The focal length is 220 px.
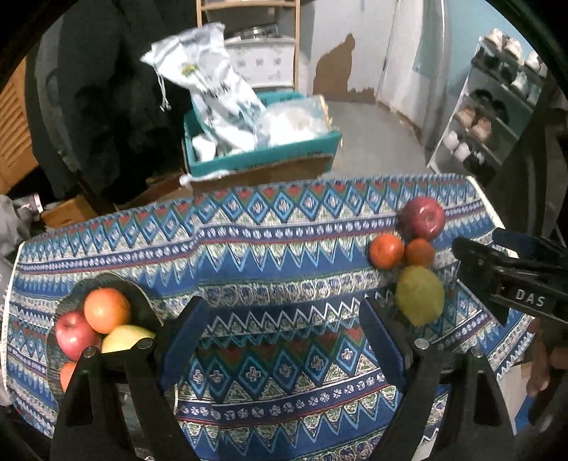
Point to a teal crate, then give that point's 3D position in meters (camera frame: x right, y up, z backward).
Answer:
[263,156], at (-0.039, 0.171, -0.425)

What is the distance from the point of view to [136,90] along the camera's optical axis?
0.343 meters

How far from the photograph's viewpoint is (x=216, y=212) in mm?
269

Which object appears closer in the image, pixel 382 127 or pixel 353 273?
pixel 353 273

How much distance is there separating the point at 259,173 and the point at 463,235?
1.451 feet

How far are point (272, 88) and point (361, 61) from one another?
1.189 metres

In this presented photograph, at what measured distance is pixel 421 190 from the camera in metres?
0.334

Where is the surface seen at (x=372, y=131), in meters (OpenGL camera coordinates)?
(0.573, 0.686, -1.171)

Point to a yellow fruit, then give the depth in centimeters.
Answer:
(124, 339), 15.9 centimeters

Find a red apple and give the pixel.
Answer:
(73,335)

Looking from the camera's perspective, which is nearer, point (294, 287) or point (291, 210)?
point (294, 287)

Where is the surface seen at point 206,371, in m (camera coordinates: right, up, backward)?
(-0.074, -0.129, -0.175)

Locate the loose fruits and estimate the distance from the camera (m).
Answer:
(420, 300), 0.200 m

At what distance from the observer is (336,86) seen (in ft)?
4.309

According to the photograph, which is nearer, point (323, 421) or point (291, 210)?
point (323, 421)

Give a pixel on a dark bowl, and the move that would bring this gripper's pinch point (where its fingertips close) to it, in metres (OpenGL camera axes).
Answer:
[138, 305], offset (-0.161, -0.040, -0.068)

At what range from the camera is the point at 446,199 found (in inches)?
13.28

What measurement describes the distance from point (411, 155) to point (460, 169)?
34.4 cm

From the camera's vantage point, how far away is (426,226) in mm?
258

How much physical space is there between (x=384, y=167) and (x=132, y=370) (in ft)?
3.781

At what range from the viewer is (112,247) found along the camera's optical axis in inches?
10.41

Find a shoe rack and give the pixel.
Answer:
(496,106)

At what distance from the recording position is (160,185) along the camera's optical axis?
632 millimetres
